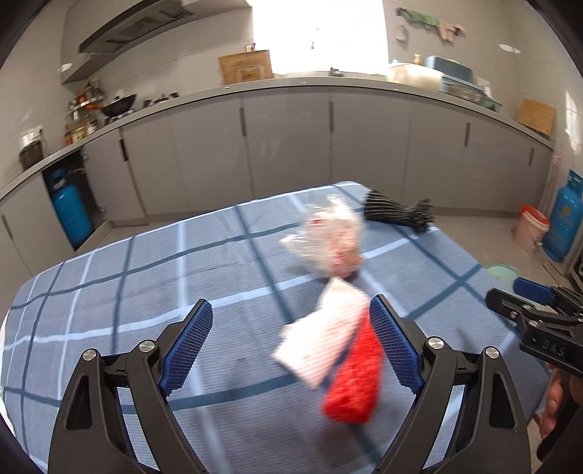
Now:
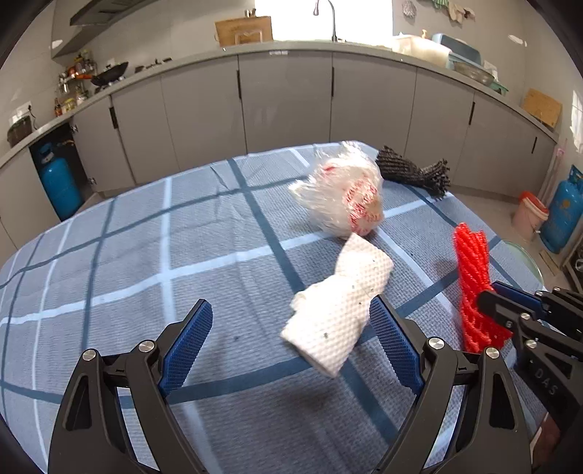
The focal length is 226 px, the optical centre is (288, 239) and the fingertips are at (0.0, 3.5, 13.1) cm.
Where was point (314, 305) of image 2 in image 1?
[298, 334]
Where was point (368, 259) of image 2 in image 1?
[345, 298]
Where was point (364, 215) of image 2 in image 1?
[346, 260]
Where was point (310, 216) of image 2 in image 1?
[301, 261]
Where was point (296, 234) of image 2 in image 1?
[290, 276]
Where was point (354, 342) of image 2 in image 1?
[331, 363]
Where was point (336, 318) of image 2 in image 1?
[316, 344]
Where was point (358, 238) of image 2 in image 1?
[337, 281]
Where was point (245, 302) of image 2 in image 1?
[248, 332]
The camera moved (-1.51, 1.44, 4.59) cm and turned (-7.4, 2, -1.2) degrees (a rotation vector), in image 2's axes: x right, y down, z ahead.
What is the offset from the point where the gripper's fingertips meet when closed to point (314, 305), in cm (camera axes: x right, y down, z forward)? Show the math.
Same point in image 1: (298, 334)
Lens distortion: small
Without the rotation = (298, 334) rotated by (7.4, -2, 1.2) degrees = (288, 301)
Parallax in x = 288 − 314 = -26 px
Pixels from centre = 288 − 288 = 0 px
Depth = (focal length × move right − pixels from centre × move ahead) ÷ parallax = (226 × (-1.51) − 0 × 4.59) ÷ (-26) = (-341.26 − 0) ÷ (-26) = -341.26 ÷ (-26) = 13.1 cm
Right of the camera = (x − centre x) × depth ÷ focal length = (314 − 288) × 13.1 ÷ 226 = 1.5 cm
Down from the camera = (y − centre y) × depth ÷ focal length = (305 − 239) × 13.1 ÷ 226 = 3.8 cm
Offset = (right, down, depth) − fingertips = (1.5, 3.8, 13.1) − (0.0, 3.5, 13.1) = (1.5, 0.3, 0.0) cm
Would closing now pinch that exact spot? yes
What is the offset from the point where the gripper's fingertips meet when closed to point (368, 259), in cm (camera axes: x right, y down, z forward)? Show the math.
Same point in image 1: (345, 298)
Lens distortion: small
Without the rotation = (345, 298) rotated by (7.4, -2, 1.2) degrees = (334, 268)
Parallax in x = 334 − 368 = -34 px
Pixels from centre = 334 − 288 = 46 px
Depth = (focal length × move right − pixels from centre × move ahead) ÷ parallax = (226 × (-1.51) − 46 × 4.59) ÷ (-34) = (-341.26 − 211.14) ÷ (-34) = -552.4 ÷ (-34) = 16.2 cm
Right of the camera ≈ 6.0 cm
Down from the camera ≈ 1.5 cm
Offset = (right, down, depth) − fingertips = (6.0, 1.5, 16.2) − (0.0, 3.5, 13.1) = (6.0, -2.0, 3.1) cm
Would closing now pinch that exact spot? no
